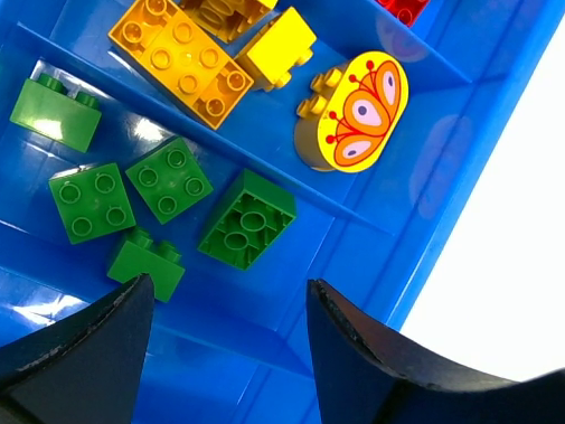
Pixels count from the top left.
[INFO] the green brick at (92, 197) left-right offset from the gripper axis: Left 6.6 centimeters
[INFO] the yellow plastic brick at (156, 34) camera depth: 19.9 centimeters
[INFO] the green brick at (92, 197) depth along approach from the gripper tips: 5.9 centimeters
[INFO] the yellow plastic brick at (156, 34) left/right from fingers: Left 3.7 centimeters
